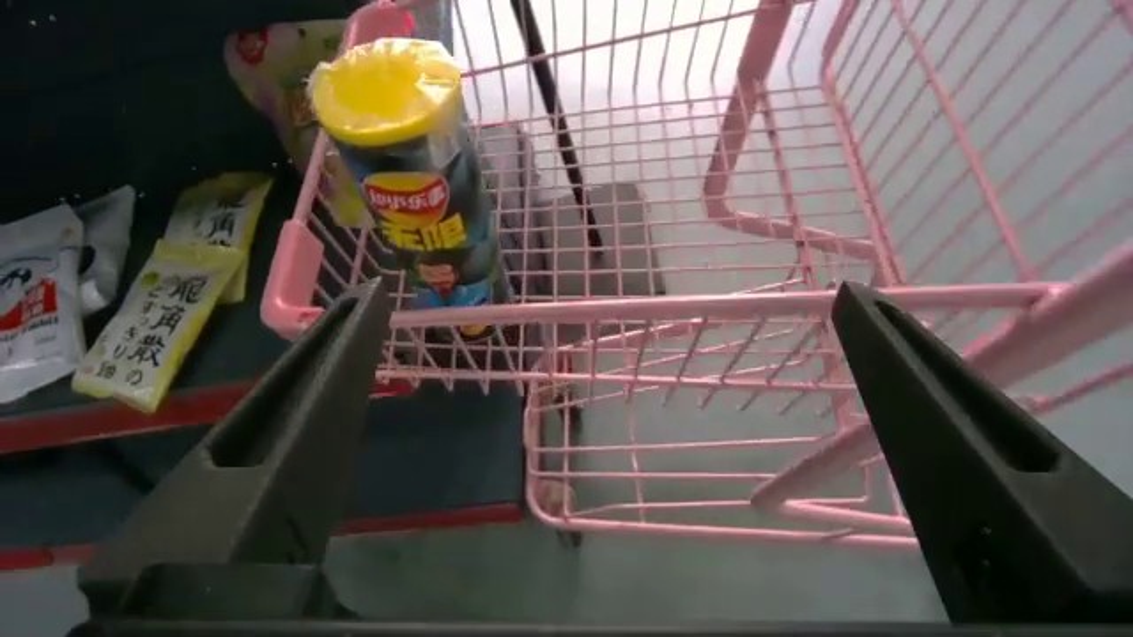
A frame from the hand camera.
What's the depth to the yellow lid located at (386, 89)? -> 10.3 in
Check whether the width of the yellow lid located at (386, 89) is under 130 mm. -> Yes
